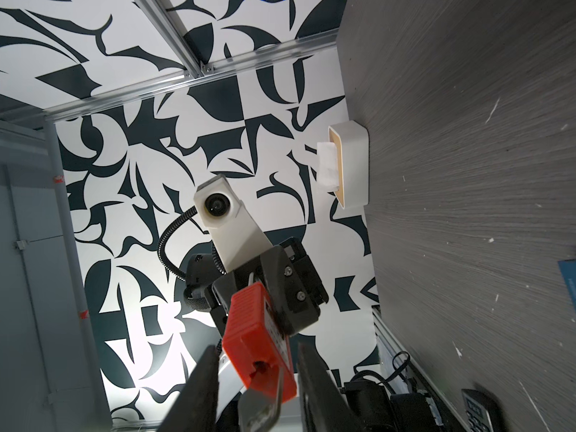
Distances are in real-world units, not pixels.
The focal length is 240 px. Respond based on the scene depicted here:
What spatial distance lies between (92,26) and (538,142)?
2.451 feet

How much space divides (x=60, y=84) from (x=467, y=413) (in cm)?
108.3

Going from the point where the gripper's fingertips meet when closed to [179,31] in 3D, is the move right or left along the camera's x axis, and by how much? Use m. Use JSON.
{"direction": "left", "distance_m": 0.253}

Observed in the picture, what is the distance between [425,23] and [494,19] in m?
0.105

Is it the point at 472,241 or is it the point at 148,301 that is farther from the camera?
the point at 148,301

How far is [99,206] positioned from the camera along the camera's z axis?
2.405ft

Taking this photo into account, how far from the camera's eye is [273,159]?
2.435ft

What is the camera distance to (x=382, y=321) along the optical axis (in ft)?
2.223

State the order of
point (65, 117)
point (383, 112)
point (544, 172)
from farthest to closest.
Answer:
point (65, 117) → point (383, 112) → point (544, 172)

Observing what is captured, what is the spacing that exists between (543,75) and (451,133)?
10.1 centimetres

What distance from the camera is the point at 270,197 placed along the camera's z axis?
2.445 ft

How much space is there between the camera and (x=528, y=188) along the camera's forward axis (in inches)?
8.88

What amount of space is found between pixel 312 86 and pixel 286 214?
36.3 cm

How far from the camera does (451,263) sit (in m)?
0.342

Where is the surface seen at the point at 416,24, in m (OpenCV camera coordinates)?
(0.157, -0.224, 0.329)

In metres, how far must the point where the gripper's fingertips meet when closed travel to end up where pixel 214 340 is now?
0.766

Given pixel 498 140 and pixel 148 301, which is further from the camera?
pixel 148 301

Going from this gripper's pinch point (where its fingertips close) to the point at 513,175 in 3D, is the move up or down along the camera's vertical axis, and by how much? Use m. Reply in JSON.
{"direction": "up", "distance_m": 0.084}

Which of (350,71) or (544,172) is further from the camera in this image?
(350,71)

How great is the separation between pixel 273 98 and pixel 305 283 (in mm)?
648

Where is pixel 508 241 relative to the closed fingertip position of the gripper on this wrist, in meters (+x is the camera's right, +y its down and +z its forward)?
(0.215, -0.030, 0.159)

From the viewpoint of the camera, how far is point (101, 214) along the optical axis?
734 millimetres

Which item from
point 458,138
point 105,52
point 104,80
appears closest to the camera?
point 458,138

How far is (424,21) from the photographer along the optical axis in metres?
0.315

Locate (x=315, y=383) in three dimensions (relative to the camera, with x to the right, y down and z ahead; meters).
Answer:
(0.008, 0.046, 0.072)

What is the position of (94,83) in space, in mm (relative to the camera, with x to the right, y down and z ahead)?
(-570, -368, 654)

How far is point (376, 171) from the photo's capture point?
0.543 meters
